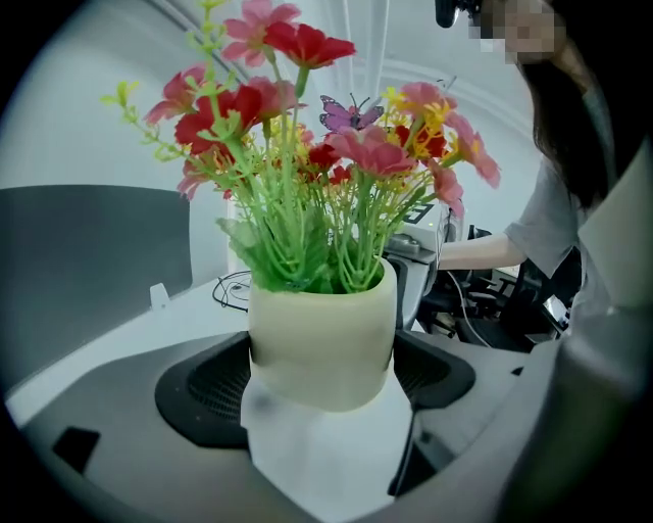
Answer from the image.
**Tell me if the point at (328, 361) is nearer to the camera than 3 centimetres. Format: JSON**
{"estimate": false}

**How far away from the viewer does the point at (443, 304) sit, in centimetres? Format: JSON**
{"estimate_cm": 113.5}

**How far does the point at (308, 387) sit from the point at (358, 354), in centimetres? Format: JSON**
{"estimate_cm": 3.9}

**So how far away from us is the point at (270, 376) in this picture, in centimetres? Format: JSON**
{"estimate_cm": 8.7}

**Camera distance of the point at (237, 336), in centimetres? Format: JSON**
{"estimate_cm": 8.9}

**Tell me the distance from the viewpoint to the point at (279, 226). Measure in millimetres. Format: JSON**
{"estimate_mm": 84}

